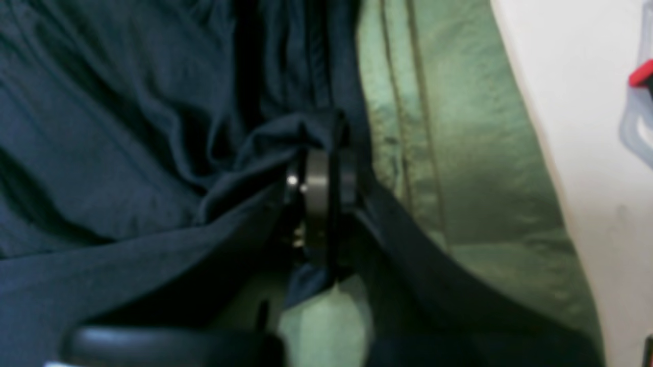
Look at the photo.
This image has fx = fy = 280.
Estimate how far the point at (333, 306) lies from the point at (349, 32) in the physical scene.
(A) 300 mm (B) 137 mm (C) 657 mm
B
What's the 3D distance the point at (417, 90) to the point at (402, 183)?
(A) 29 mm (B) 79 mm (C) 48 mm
C
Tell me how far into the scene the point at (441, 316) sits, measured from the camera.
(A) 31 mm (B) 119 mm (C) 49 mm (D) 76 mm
C
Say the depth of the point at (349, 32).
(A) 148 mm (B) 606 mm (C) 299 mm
A
